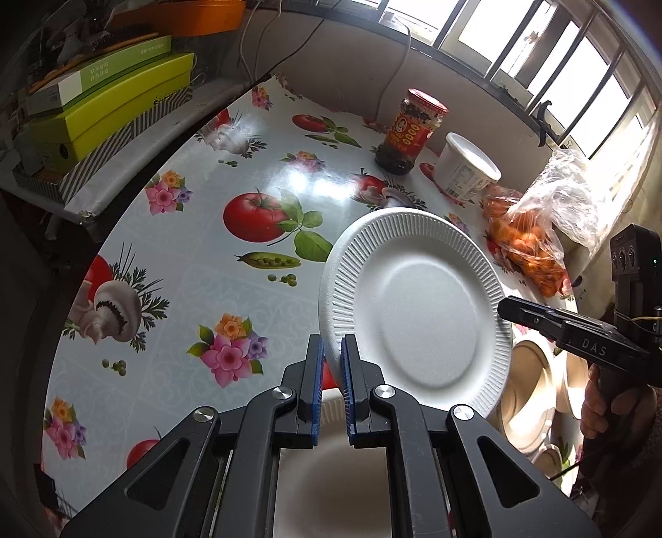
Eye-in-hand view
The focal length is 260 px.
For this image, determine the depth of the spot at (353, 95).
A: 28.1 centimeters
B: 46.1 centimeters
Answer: B
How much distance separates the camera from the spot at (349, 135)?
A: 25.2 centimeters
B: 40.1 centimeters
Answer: B
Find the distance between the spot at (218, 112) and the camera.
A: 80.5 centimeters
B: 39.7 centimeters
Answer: B
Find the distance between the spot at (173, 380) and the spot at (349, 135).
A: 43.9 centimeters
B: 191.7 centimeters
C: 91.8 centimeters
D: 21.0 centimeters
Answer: A
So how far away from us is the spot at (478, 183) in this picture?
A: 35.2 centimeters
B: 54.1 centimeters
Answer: A
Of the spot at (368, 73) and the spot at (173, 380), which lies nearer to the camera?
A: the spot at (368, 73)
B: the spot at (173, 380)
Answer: B
